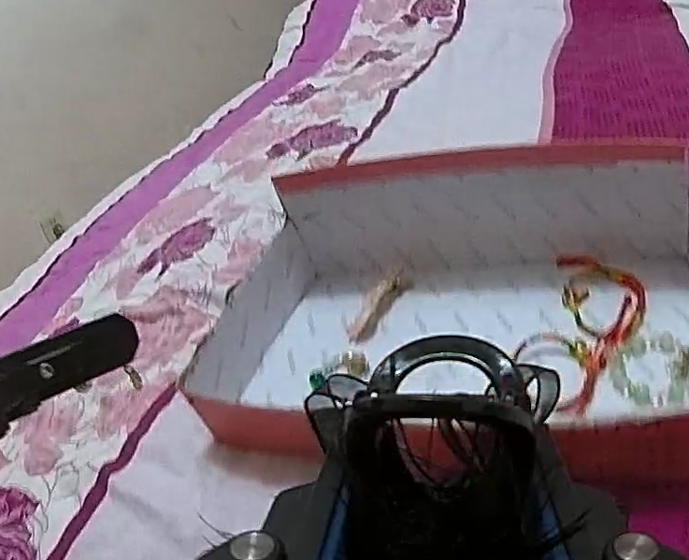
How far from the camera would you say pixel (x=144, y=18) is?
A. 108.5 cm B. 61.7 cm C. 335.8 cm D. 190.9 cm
D. 190.9 cm

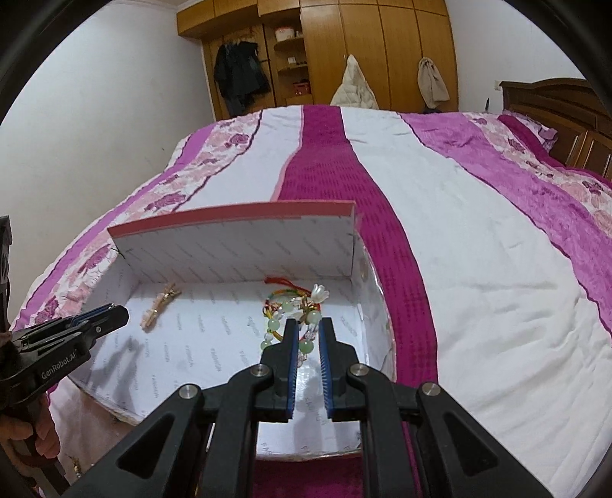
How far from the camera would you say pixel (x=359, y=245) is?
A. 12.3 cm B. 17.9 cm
B. 17.9 cm

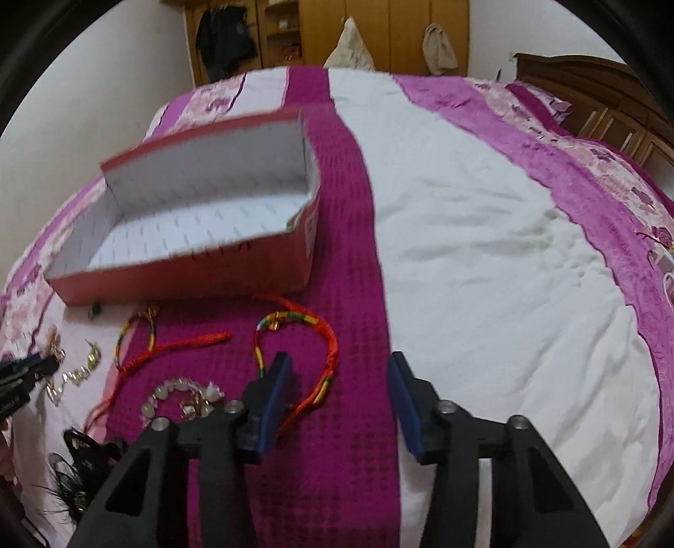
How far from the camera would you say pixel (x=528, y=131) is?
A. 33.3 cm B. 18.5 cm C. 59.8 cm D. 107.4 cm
C. 59.8 cm

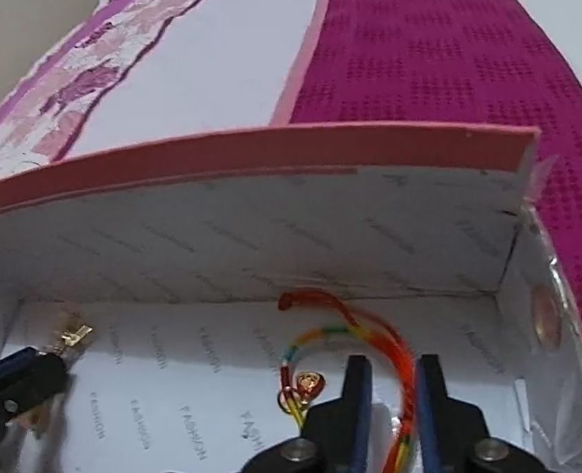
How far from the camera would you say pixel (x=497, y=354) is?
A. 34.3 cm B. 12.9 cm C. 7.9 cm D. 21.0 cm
B. 12.9 cm

